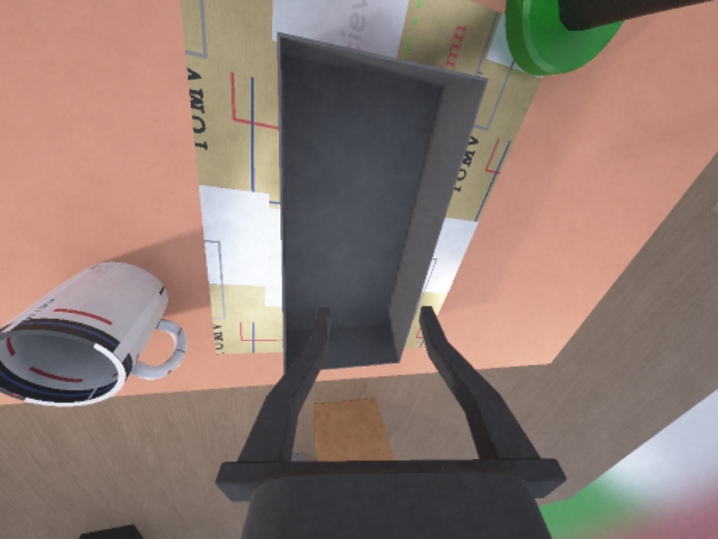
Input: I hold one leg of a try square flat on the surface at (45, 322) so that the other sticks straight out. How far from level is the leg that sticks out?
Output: 0°.
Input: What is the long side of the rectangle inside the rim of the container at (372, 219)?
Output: 9.7 inches.
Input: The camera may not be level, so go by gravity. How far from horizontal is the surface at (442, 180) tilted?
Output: 90°.
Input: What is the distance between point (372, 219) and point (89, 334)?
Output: 8.6 inches.
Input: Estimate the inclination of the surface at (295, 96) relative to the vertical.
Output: 90°.
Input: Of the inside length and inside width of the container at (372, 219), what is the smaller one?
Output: 4.6 inches.
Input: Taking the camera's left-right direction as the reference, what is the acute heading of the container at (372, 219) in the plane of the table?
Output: 82°.
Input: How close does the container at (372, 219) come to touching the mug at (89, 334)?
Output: 3.2 inches.
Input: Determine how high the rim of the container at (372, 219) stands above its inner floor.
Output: 2.2 inches.
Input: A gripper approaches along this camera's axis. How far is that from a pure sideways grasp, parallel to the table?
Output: 56°.
